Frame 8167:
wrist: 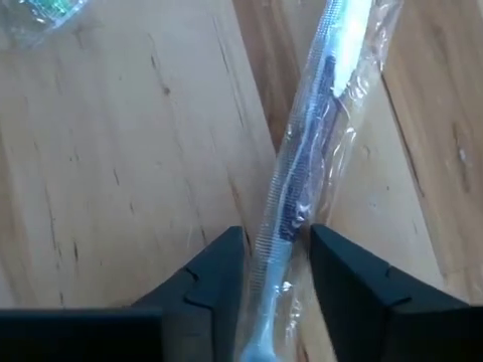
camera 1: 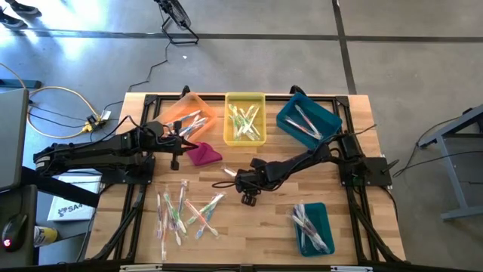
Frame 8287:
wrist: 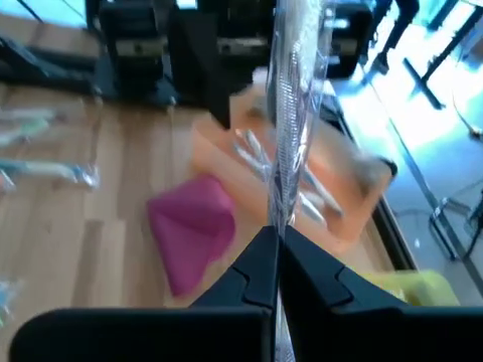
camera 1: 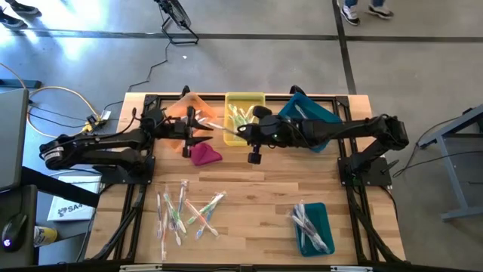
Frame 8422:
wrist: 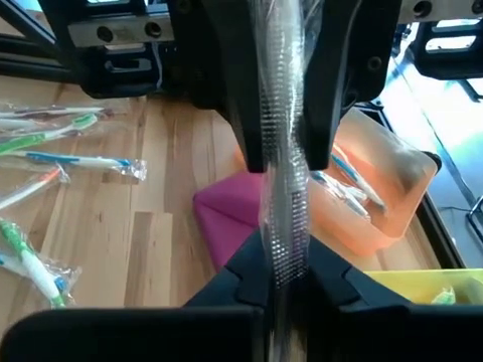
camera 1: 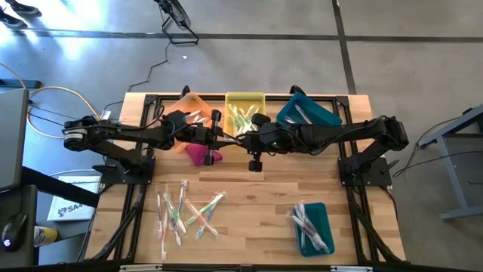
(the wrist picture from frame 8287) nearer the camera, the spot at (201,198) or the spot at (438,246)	The spot at (201,198)
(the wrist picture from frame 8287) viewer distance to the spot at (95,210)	387 mm
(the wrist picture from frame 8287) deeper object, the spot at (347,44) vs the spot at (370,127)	The spot at (370,127)
